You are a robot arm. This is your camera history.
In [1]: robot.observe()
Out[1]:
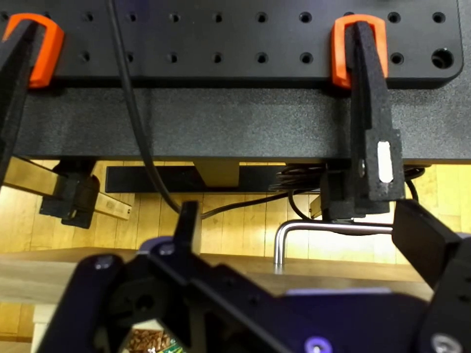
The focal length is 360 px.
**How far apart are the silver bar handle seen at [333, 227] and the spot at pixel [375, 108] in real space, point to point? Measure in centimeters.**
10.3 centimeters

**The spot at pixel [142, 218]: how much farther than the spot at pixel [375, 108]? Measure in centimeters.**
79.8 centimeters

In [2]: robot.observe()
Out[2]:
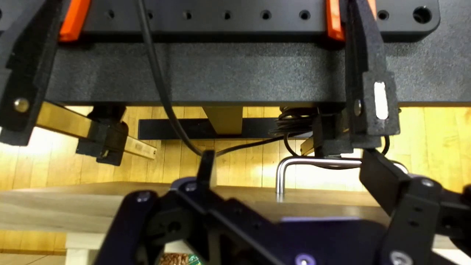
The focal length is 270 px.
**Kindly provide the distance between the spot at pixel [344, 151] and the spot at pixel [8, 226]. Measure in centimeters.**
21.4 centimeters

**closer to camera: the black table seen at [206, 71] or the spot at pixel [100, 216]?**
the spot at pixel [100, 216]

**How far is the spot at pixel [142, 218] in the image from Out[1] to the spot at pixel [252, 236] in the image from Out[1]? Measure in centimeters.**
30.0 centimeters

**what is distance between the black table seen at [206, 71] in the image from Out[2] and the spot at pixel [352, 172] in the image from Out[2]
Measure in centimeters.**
91.0 centimeters

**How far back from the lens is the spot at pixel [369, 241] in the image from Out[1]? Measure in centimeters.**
98.6 centimeters

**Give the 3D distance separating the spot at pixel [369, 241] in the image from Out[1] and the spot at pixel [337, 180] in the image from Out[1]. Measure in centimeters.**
82.8 centimeters

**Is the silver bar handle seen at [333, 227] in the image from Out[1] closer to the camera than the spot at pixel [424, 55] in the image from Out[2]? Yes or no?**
no

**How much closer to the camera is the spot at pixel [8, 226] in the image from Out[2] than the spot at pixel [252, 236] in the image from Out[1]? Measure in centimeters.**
82.7 centimeters

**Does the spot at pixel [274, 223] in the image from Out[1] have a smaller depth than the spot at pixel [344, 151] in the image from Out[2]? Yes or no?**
no

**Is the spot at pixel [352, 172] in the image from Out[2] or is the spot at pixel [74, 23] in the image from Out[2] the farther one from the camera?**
the spot at pixel [352, 172] in the image from Out[2]

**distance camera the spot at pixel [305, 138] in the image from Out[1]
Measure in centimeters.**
20.6 centimeters

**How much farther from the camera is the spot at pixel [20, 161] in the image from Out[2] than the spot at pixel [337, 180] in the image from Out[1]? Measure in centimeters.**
69.8 centimeters

